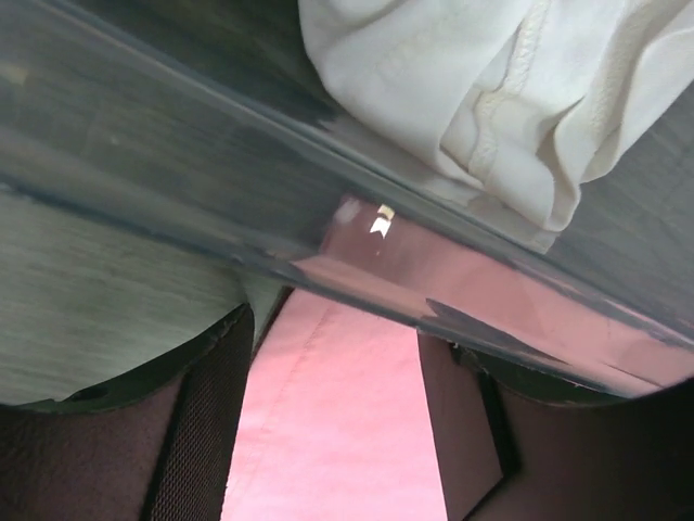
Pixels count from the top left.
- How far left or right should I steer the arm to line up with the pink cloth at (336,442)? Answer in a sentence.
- I'd say 0.2 centimeters to the left.
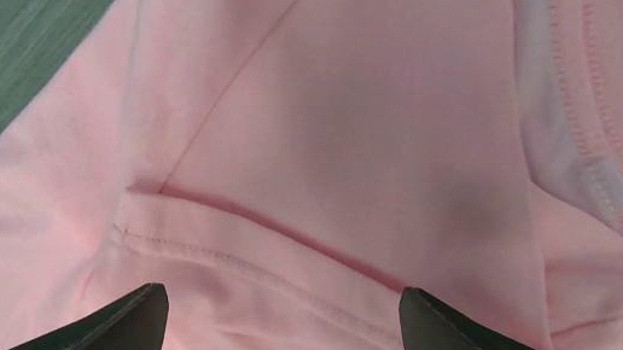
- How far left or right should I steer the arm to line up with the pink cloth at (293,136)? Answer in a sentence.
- I'd say 0.4 centimeters to the right.
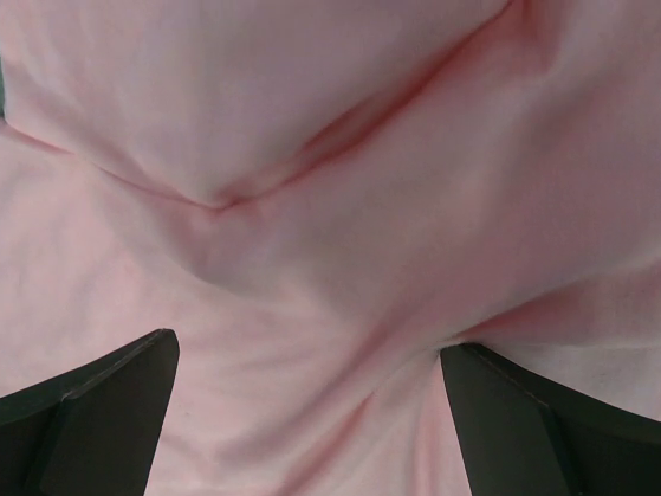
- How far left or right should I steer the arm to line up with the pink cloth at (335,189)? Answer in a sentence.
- I'd say 0.8 centimeters to the right.
